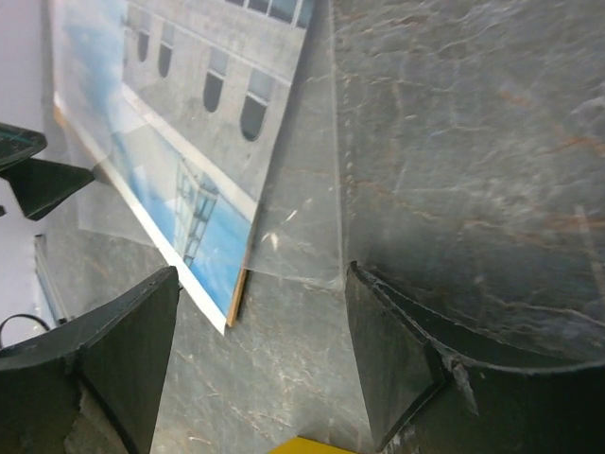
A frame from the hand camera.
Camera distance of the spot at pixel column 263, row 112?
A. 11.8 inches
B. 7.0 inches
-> B
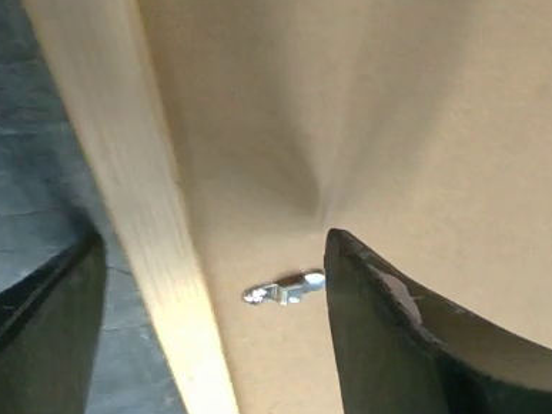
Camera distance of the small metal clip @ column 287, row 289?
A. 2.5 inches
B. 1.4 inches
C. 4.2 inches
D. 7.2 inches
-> D
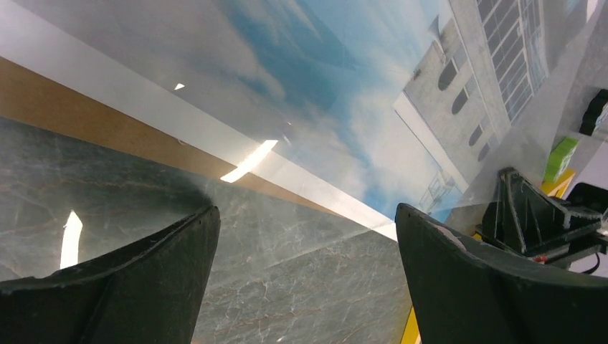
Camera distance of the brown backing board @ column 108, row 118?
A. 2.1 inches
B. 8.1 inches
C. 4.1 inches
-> C
